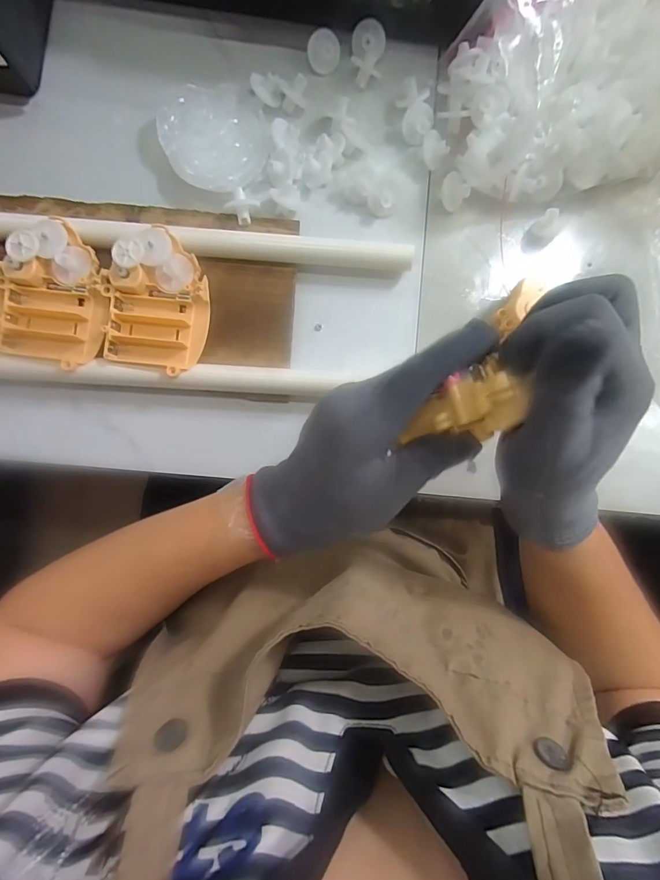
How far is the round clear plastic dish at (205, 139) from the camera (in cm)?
34.8
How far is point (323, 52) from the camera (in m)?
0.351
